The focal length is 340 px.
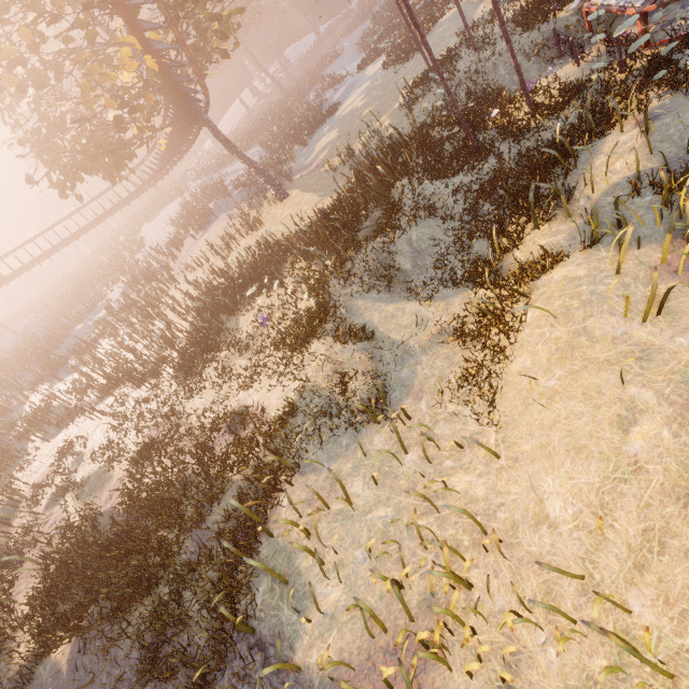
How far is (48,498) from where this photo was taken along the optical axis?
13164 mm

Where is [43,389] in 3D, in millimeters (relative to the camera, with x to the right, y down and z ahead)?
(-16923, 2513, 19375)

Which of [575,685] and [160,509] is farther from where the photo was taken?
[160,509]

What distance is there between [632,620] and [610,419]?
2.57m

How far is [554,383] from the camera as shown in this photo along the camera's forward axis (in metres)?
6.49

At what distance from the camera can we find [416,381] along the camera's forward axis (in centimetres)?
890

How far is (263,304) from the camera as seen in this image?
15570 millimetres

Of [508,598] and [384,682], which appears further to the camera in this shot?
[508,598]

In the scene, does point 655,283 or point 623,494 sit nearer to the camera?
point 623,494

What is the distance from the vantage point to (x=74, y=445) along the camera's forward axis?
15250mm

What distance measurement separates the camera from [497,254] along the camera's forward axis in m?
9.73

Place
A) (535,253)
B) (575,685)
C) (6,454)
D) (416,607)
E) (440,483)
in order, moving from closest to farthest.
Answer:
(575,685) → (416,607) → (440,483) → (535,253) → (6,454)

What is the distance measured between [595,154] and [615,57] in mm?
4136

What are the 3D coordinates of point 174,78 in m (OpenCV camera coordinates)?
(-7.89, -12.40, 16.03)

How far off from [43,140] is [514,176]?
22.5 m

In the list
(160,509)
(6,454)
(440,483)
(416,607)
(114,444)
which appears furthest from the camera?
(6,454)

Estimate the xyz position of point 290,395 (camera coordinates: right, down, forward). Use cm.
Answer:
(-158, 149, 1004)

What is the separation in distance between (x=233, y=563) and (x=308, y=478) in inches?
88.2

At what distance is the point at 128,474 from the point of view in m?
11.8

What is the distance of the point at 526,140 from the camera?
470 inches

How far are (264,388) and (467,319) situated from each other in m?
6.59

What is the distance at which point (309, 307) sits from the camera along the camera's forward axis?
40.5 feet

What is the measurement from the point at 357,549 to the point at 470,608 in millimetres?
2350
